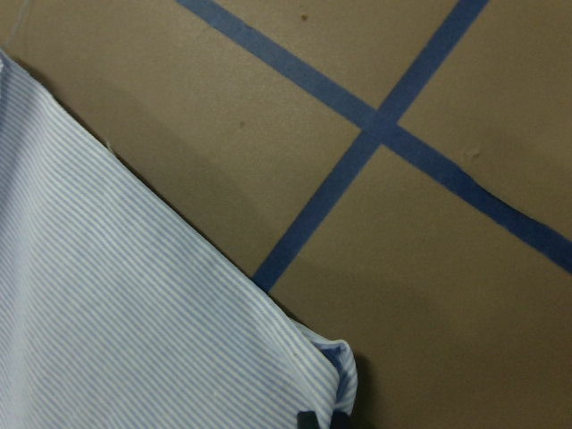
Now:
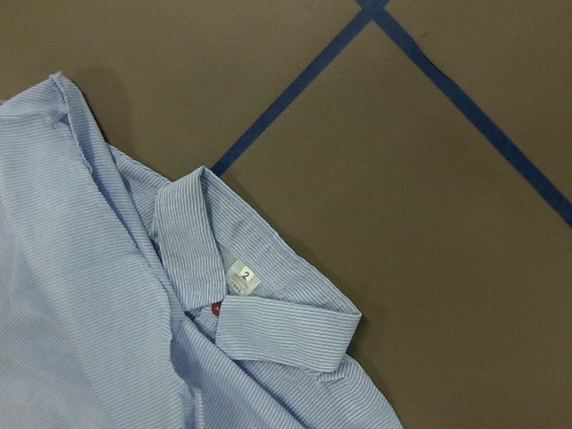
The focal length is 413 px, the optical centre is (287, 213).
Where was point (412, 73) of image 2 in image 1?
[467, 218]
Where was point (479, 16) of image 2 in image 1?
[559, 116]
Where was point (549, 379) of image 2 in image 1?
out of view
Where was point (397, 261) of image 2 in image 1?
out of view
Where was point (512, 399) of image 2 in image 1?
out of view
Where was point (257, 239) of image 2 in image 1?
out of view
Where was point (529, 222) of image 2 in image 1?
out of view
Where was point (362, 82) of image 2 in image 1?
[385, 241]
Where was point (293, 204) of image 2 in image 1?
out of view
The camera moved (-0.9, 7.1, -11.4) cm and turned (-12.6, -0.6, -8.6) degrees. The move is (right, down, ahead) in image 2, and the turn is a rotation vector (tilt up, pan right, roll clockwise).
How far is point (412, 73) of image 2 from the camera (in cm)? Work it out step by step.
In image 1: (467, 218)
Lens distortion: small
With the camera's turn undone = (467, 218) rotated by (12.6, 0.6, 8.6) degrees = (479, 154)
Parallax in y = 154 - 73 = 81 px
Pixels from centre = 154 - 213 = -59 px
Depth = (focal length * move down - pixels from centre * move ahead) / parallax = (413 * 7.1 - (-59) * (-11.4)) / 81 = (2932.3 - 672.6) / 81 = 2259.7 / 81 = 27.9 cm
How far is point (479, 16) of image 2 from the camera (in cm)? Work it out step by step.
In image 1: (559, 116)
Lens distortion: small
With the camera's turn undone = (559, 116) rotated by (12.6, 0.6, 8.6) degrees = (604, 60)
Parallax in x = 604 - 479 = 125 px
Pixels from centre = 604 - 287 = 317 px
Depth = (focal length * move right - pixels from centre * move ahead) / parallax = (413 * (-0.9) - 317 * (-11.4)) / 125 = (-371.7 - (-3613.8)) / 125 = 3242.1 / 125 = 25.9 cm
